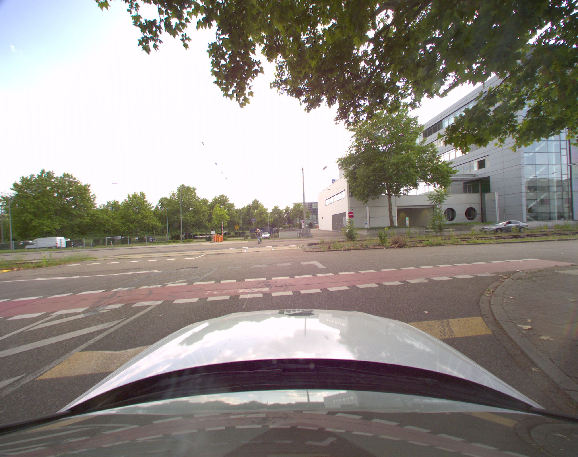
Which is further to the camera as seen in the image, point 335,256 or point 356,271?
point 335,256

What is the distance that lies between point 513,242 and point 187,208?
249 feet

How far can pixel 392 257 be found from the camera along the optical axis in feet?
31.6

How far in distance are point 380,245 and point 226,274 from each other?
10526 millimetres

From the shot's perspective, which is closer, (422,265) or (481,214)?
(422,265)

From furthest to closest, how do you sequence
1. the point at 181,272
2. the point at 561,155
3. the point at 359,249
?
the point at 561,155
the point at 359,249
the point at 181,272

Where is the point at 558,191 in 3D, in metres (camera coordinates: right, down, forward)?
(41.16, -5.51, 33.49)

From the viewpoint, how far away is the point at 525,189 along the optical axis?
32706 millimetres

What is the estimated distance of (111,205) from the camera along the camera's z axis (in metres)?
62.4

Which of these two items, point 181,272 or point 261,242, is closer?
point 181,272

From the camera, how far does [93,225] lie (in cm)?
4969

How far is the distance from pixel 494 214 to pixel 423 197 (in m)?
9.93

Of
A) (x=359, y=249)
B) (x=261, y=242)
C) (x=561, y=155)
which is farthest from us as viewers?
(x=561, y=155)

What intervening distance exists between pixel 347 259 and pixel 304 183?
22369mm

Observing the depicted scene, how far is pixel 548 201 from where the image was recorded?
120 feet

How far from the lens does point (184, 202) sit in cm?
6857

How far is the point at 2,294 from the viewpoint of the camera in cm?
621

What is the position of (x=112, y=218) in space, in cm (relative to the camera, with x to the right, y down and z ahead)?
(-5035, -252, 6048)

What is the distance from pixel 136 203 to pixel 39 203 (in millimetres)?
17108

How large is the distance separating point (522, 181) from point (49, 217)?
84158 mm

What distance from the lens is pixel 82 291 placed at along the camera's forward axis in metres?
5.96

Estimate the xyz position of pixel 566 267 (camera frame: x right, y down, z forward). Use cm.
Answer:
(765, 111, 605)

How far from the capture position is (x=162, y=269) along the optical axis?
9115 millimetres
